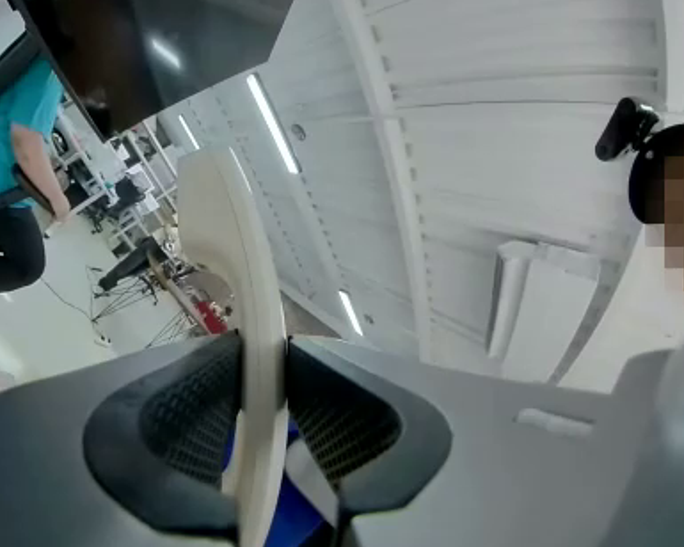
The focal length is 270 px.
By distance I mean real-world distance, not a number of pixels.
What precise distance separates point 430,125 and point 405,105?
250 millimetres

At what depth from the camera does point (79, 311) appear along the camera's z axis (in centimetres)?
159.3

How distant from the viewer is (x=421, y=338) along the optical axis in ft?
12.778

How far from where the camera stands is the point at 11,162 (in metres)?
0.372

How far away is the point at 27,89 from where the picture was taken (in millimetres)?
299

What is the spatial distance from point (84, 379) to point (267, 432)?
3.06 inches

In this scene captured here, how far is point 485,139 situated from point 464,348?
272.0 cm

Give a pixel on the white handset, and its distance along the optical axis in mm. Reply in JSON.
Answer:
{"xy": [247, 331], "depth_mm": 104}

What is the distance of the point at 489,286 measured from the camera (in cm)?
270.4

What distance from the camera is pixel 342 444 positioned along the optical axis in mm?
93

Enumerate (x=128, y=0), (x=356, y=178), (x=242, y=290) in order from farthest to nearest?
(x=356, y=178) > (x=128, y=0) > (x=242, y=290)

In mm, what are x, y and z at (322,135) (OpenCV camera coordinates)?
(-158, -1512, 2732)

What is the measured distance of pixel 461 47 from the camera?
1.367 metres

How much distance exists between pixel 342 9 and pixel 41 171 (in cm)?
205.5

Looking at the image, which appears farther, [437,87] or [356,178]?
[356,178]

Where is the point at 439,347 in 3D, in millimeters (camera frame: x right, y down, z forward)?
(1406, 1067, 4026)

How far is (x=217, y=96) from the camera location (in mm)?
3329

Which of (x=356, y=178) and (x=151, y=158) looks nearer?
(x=356, y=178)
